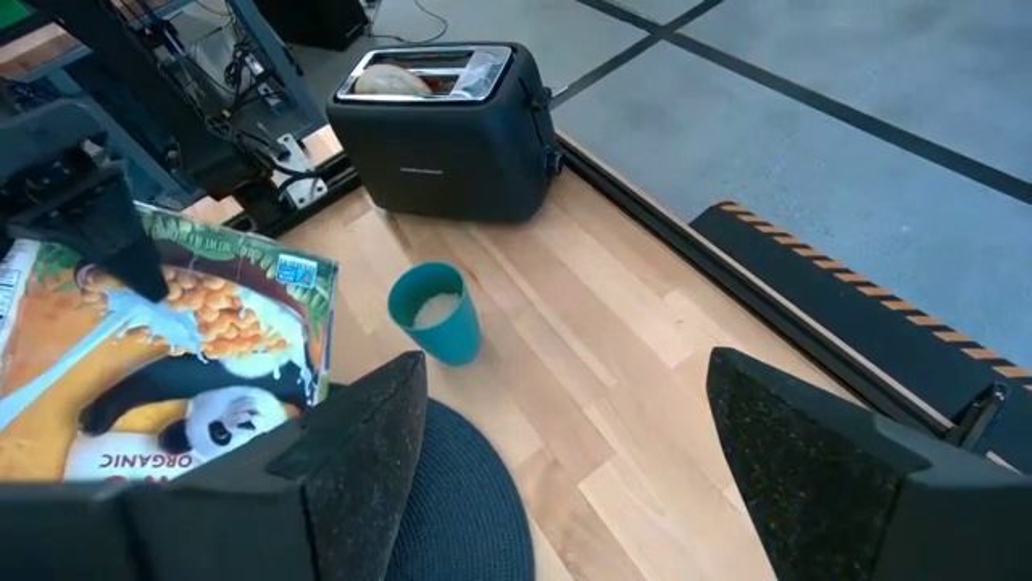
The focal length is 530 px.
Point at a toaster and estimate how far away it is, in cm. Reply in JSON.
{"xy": [444, 131], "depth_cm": 55.2}
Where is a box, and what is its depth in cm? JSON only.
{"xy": [178, 349], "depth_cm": 32.3}
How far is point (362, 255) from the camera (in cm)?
70.2
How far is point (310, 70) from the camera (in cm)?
282.7
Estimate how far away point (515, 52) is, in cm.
56.5
